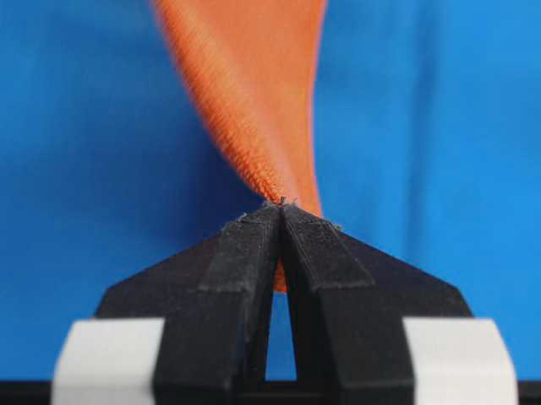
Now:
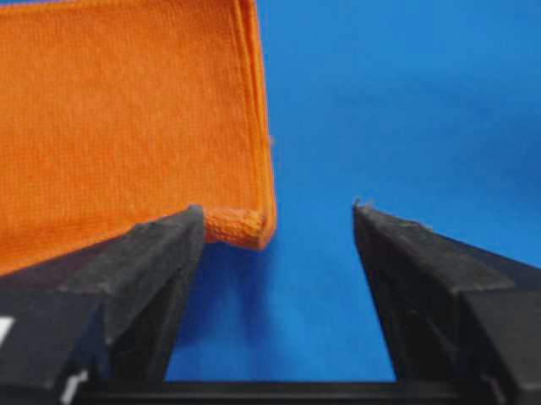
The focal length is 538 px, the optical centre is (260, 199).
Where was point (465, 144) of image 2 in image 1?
out of view
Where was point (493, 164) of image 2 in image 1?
out of view
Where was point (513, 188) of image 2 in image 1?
out of view
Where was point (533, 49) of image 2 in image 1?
out of view
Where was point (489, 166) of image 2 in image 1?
out of view
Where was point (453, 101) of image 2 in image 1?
out of view
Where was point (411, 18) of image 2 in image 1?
out of view
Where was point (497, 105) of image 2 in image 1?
out of view
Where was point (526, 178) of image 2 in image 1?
out of view
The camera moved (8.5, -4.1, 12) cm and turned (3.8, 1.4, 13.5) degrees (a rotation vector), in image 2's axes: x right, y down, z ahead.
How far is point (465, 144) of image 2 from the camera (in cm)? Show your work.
Same point in image 1: out of view, so can't triangulate
Estimated depth: about 23.7 cm
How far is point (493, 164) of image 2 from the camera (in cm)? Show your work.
Same point in image 1: out of view, so can't triangulate
Estimated depth: about 23.6 cm
